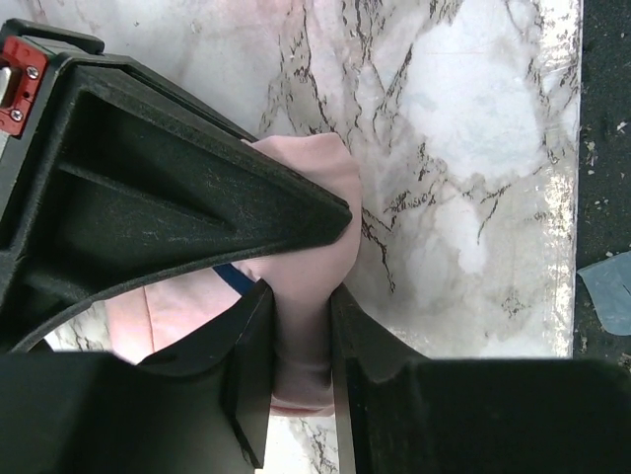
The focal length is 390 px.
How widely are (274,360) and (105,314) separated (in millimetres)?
119

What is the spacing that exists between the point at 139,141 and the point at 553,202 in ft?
0.412

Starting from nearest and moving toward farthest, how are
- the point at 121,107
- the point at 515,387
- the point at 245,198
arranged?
1. the point at 515,387
2. the point at 121,107
3. the point at 245,198

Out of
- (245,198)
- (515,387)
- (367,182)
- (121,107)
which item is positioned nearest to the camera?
(515,387)

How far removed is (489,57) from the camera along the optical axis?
117mm

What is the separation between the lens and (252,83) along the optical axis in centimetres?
14.2

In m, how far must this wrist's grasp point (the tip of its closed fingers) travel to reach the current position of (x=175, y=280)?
0.064

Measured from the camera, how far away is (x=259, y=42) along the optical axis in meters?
0.138

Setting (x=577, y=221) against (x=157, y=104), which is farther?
(x=577, y=221)

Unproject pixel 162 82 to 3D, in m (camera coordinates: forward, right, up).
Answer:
(0.124, -0.050, 0.051)

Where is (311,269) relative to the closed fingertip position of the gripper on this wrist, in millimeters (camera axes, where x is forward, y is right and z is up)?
(-26, 4, 10)

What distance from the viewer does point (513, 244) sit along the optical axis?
129 mm

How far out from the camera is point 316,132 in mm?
140

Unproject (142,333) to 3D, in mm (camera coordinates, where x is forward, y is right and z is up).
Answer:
(192, -88, -46)

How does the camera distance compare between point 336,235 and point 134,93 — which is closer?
point 134,93

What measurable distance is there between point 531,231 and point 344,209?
63mm

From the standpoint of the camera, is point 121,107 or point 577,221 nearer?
point 121,107

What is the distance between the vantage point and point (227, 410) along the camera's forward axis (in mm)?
72

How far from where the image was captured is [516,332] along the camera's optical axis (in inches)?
5.37

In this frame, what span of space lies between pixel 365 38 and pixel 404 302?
9.4 centimetres

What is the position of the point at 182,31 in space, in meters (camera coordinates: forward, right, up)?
(0.145, -0.051, 0.080)

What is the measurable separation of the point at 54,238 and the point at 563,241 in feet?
0.514

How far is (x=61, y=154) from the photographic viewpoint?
0.093 meters

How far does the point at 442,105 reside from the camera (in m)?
0.125

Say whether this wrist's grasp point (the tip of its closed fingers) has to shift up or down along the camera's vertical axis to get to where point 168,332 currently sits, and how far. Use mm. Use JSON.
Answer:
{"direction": "down", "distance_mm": 25}

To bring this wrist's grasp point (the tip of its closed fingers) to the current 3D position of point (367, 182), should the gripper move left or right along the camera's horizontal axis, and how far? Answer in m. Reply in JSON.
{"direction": "right", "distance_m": 0.024}

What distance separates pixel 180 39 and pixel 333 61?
0.062m
